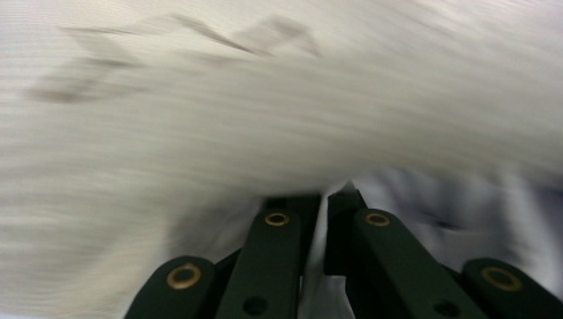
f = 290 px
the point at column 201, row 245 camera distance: 12.4 cm
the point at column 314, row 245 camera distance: 8.1 cm
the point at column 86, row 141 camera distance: 12.7 cm
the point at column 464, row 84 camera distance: 11.2 cm
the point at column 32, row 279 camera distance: 10.9 cm
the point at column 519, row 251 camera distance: 11.1 cm
